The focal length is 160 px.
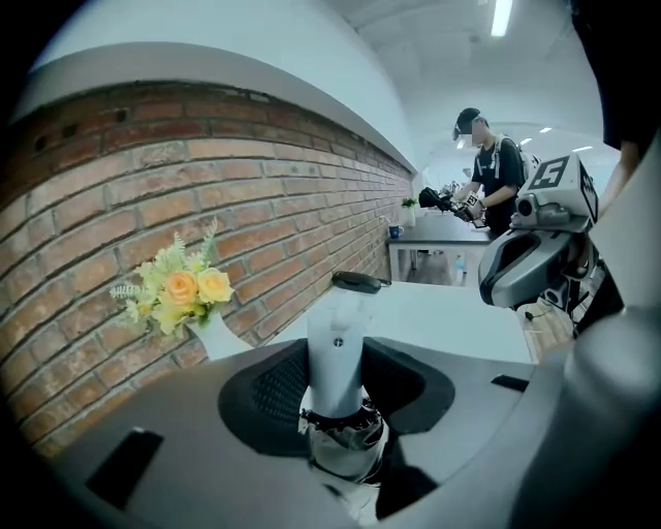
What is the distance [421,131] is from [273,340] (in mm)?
3102

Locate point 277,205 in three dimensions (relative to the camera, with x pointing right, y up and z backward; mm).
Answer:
(-148, 165, -402)

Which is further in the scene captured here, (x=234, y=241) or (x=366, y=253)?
(x=366, y=253)

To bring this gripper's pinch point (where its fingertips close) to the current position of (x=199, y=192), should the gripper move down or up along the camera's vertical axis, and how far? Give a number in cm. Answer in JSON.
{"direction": "up", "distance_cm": 20.2}

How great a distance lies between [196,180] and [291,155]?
29.5cm

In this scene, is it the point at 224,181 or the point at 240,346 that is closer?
the point at 240,346

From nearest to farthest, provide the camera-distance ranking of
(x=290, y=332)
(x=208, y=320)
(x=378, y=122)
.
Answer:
(x=208, y=320), (x=290, y=332), (x=378, y=122)

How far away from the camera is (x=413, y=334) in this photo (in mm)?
327

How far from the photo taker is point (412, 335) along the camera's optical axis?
12.79 inches

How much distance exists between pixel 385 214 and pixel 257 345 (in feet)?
3.720

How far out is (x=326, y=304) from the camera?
1.691ft

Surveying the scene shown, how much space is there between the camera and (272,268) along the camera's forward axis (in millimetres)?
402

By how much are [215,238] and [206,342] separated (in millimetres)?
207

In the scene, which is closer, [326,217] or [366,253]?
[326,217]

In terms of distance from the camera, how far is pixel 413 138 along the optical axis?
1.891 metres

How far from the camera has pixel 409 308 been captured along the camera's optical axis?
408 mm

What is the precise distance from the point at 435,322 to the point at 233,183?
58.9 cm

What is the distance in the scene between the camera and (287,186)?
0.426 meters

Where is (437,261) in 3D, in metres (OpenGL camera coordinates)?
(1.650, 0.048, -2.154)

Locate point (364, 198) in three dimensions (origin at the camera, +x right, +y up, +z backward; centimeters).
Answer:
(18.3, 36.6, -81.6)

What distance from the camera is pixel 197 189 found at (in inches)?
9.57

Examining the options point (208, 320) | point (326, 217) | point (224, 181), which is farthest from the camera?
point (326, 217)

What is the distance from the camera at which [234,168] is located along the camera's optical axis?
11.79 inches

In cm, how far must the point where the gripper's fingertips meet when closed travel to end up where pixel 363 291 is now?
43.2

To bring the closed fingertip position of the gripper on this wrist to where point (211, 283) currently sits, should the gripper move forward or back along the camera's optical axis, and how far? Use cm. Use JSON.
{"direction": "forward", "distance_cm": 4.2}

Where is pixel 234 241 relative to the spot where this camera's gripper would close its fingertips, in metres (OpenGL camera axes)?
(-0.225, 0.107, -0.210)

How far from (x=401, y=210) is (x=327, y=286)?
4.441ft
